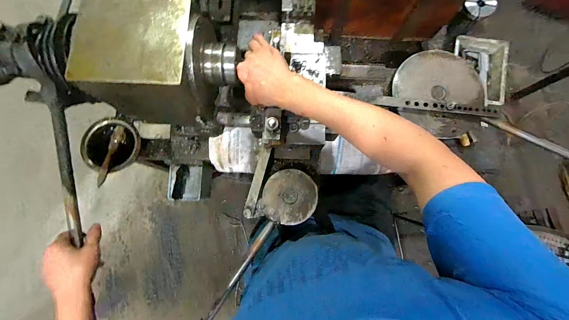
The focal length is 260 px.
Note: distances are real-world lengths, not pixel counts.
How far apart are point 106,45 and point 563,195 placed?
2010 millimetres

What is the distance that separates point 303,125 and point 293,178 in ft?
0.320

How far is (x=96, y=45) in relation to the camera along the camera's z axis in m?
0.391

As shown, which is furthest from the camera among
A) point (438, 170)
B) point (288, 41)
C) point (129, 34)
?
point (288, 41)

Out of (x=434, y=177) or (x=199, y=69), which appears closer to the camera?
(x=434, y=177)

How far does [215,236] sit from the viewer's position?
1.326 meters

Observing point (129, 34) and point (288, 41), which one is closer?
point (129, 34)

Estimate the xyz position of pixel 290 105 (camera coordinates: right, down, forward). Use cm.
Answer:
(0.9, -8.1, 39.2)

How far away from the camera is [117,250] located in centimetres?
132.5

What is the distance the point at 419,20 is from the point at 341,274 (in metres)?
0.610

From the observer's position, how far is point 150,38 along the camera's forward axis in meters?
0.392

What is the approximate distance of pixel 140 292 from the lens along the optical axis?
4.168ft

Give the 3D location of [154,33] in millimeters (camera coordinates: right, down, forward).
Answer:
(-197, -193, 399)

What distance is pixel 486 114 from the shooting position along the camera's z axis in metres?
0.530

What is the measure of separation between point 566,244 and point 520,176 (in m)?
0.910

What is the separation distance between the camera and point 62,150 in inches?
17.88

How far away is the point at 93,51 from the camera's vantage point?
15.38 inches

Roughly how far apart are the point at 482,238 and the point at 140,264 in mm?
1458

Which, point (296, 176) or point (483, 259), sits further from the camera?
point (296, 176)

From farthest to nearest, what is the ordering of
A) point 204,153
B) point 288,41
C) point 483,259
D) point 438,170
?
point 204,153, point 288,41, point 438,170, point 483,259

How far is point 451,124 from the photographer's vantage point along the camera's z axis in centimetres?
53.3

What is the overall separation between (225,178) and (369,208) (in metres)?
0.856

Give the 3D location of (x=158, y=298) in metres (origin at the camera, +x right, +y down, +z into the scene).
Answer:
(-0.606, 0.671, 1.265)
